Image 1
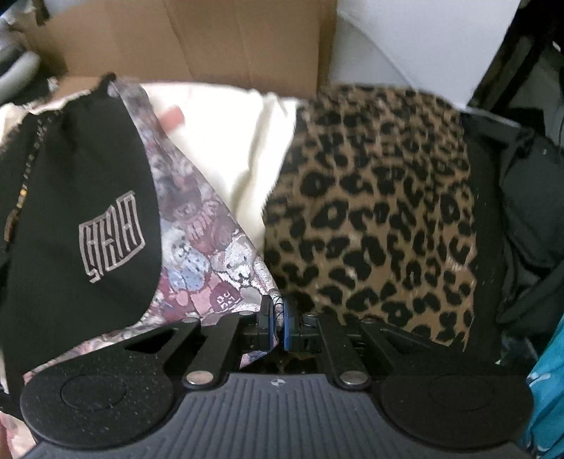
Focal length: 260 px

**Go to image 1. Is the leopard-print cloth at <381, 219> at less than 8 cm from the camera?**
no

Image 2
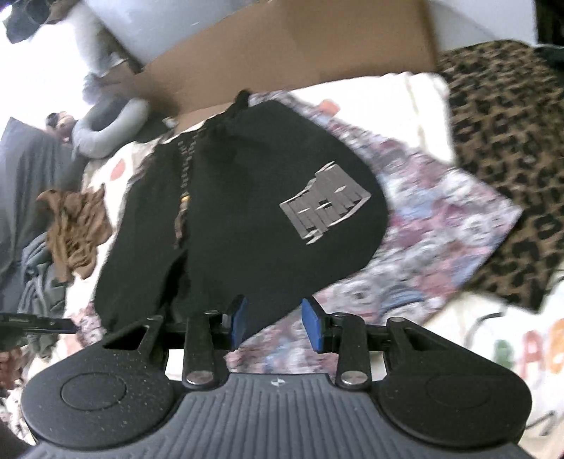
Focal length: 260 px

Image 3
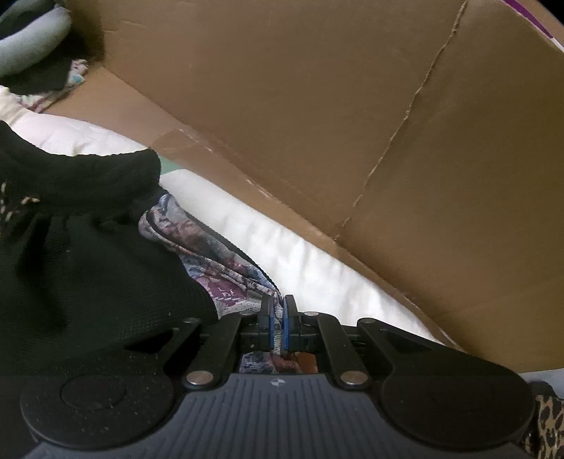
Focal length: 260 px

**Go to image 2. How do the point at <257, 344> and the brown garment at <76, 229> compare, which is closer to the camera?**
the point at <257, 344>

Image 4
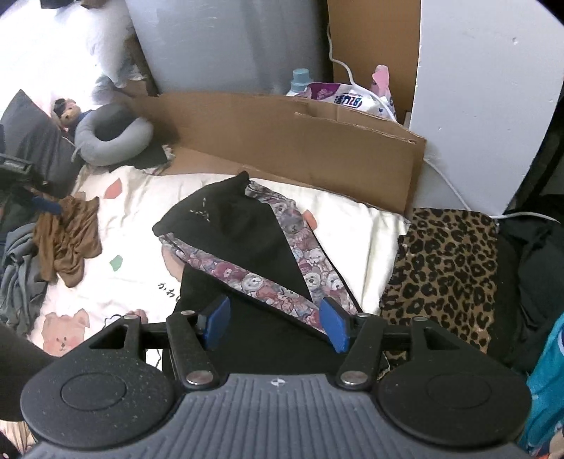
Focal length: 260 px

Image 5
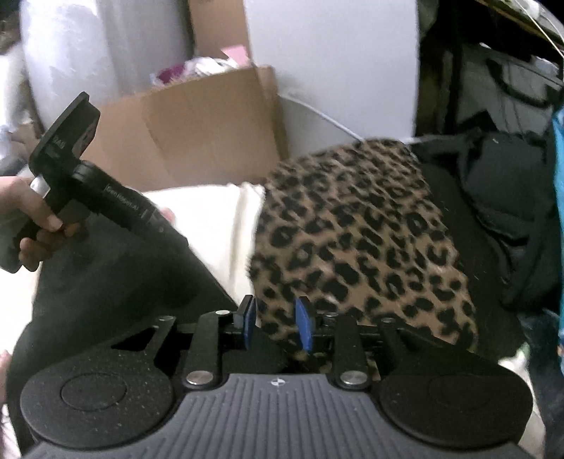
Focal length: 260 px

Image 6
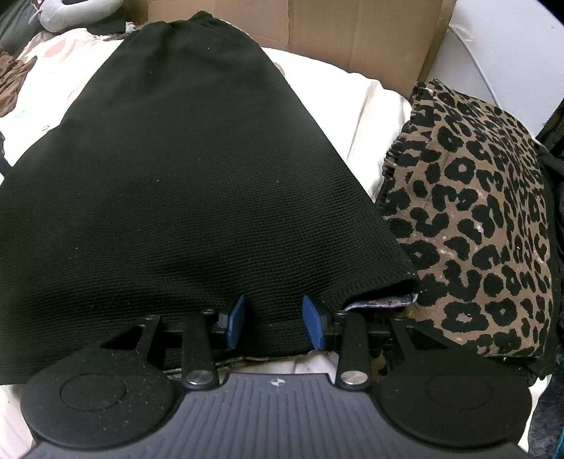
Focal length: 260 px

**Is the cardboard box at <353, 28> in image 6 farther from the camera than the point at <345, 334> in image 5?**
yes

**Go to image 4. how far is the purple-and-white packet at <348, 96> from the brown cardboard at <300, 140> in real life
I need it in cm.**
13.6 cm

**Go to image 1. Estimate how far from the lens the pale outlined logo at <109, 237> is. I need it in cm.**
24.0 cm

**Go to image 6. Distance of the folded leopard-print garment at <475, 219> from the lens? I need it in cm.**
14.6 cm

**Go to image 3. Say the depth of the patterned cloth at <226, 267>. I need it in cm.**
14.4 cm

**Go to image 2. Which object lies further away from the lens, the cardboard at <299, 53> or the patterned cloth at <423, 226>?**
the cardboard

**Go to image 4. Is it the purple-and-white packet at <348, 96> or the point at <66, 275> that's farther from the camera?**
the point at <66, 275>

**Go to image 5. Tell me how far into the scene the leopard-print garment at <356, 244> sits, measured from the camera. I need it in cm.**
21.7 cm

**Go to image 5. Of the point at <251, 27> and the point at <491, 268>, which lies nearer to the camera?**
the point at <491, 268>

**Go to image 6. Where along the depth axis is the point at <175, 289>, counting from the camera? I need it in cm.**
13.9 cm

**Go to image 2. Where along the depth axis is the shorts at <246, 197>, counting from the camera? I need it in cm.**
36.3 cm

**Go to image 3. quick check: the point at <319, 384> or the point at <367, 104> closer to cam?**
the point at <319, 384>

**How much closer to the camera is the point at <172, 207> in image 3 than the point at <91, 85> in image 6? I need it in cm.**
9.6 cm

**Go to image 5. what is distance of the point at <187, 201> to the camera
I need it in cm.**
43.0 cm

